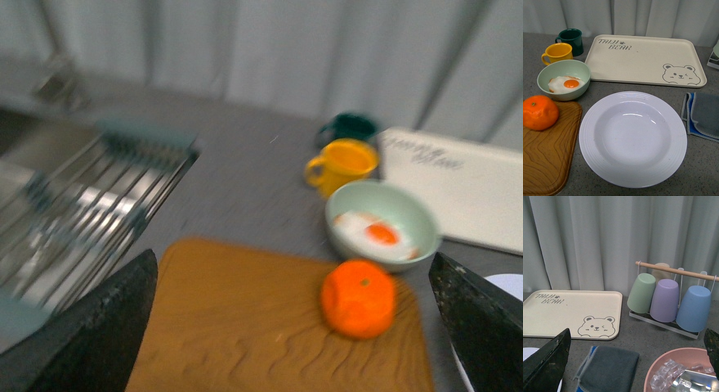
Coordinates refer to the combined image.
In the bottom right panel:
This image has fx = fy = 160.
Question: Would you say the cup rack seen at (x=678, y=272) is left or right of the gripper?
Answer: Right.

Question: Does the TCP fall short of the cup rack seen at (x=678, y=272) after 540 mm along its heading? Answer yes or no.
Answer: No.

